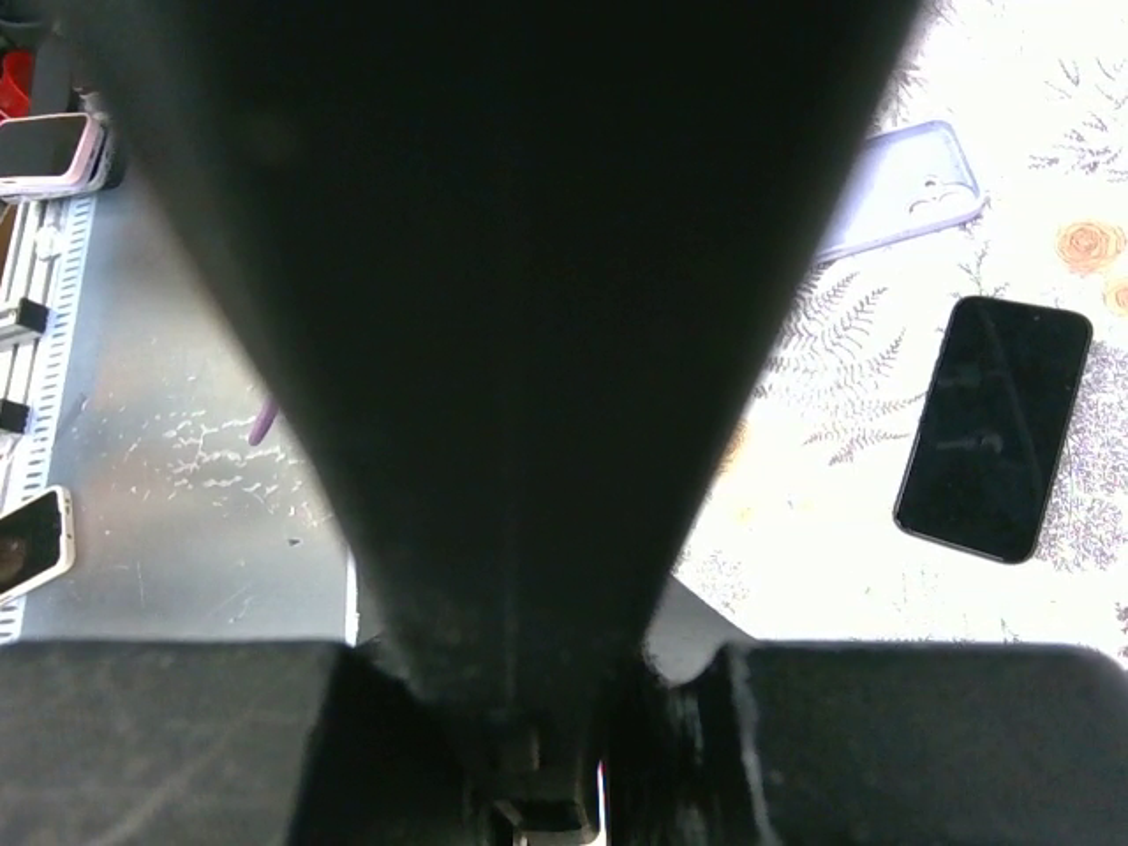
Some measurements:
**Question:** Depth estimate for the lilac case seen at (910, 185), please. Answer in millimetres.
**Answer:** Approx. 439 millimetres.

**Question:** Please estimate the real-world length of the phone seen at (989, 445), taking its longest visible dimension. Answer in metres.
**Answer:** Approx. 0.146 metres.

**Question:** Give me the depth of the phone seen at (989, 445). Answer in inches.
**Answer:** Approx. 15.0 inches.

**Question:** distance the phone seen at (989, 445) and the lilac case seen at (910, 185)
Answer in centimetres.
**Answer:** Approx. 17.5 centimetres.

